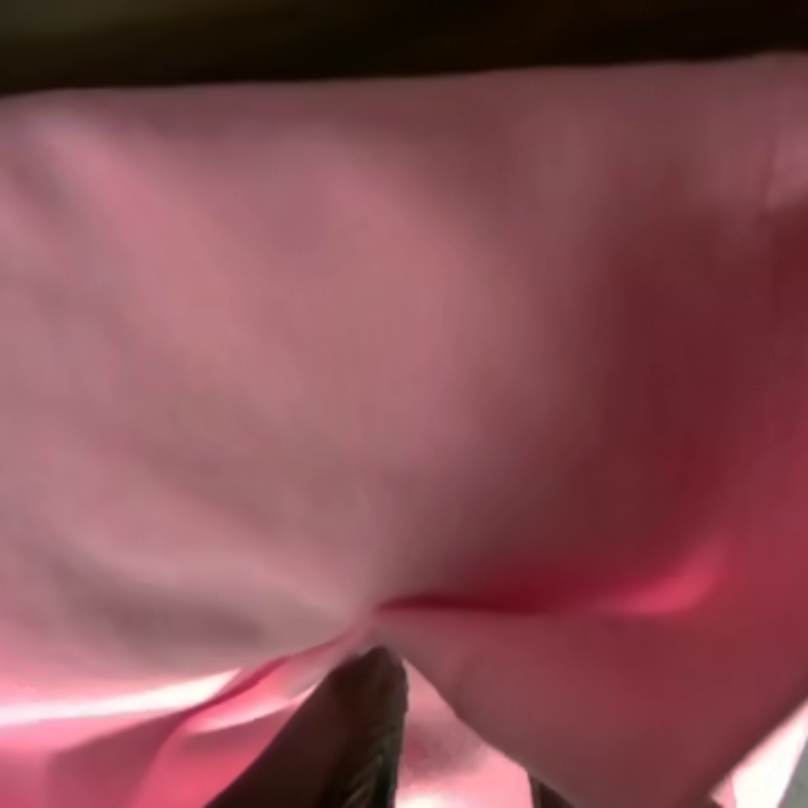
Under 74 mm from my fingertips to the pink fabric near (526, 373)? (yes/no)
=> yes
